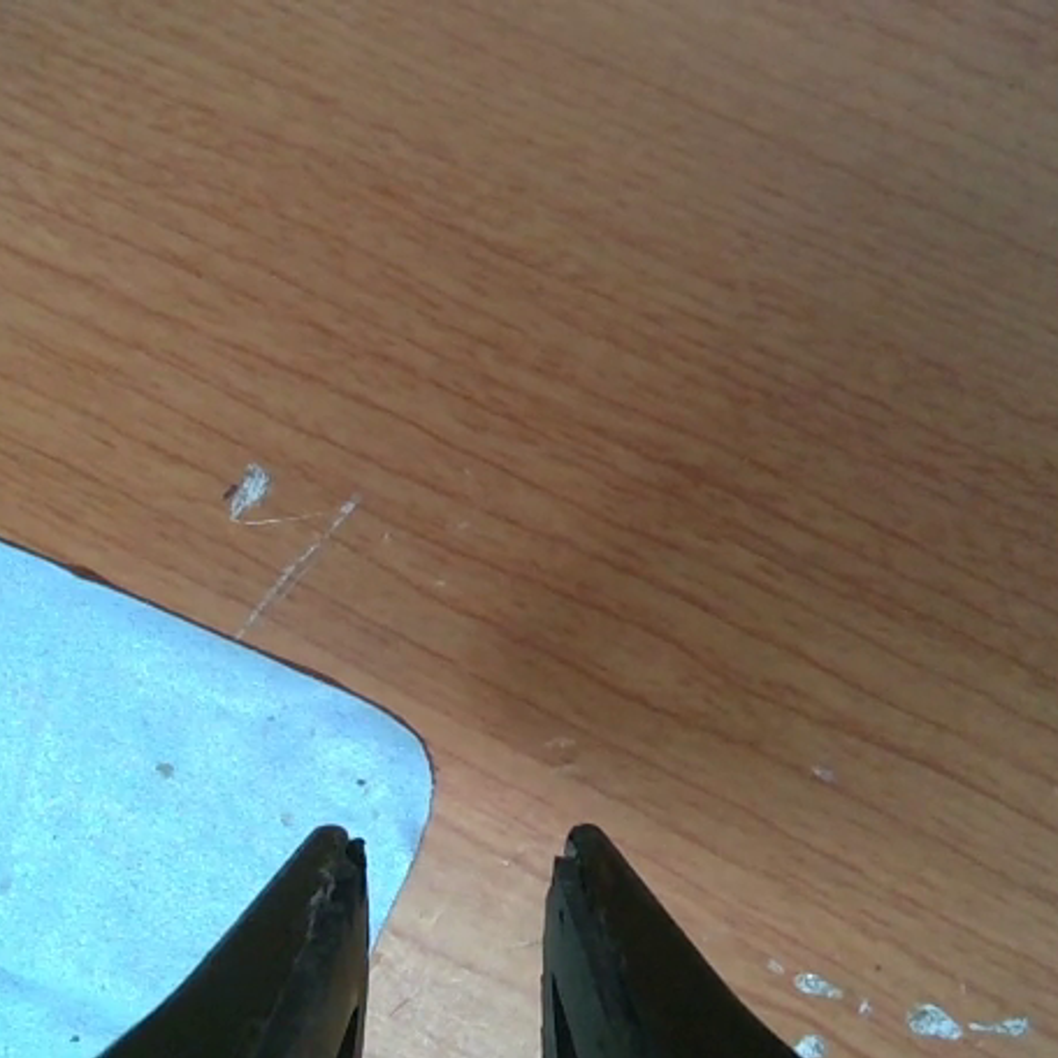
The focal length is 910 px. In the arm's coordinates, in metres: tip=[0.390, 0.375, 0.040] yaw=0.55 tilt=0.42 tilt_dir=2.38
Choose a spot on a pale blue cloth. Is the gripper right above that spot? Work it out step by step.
Pale blue cloth: pixel (3, 790)
Where the gripper would land: (479, 777)
Gap right in the picture ≈ -0.069 m
Gap up in the picture ≈ -0.003 m
Picture right, in the arm's axes = (cos(yaw), sin(yaw)) = (cos(0.55), sin(0.55)) = (0.853, 0.523)
Picture up, in the arm's axes = (-sin(yaw), cos(yaw)) = (-0.523, 0.853)
Move = gap right * picture right + gap up * picture up = -0.069 * (0.853, 0.523) + (-0.003) * (-0.523, 0.853) = (-0.057, -0.039) m
Target = tip + move = (0.390, 0.375) + (-0.057, -0.039) = (0.333, 0.336) m
Length of the move = sqrt((-0.057)^2 + (-0.039)^2) = 0.069 m
Lined up (within 0.02 m)? 0.069 >= 0.02, so no
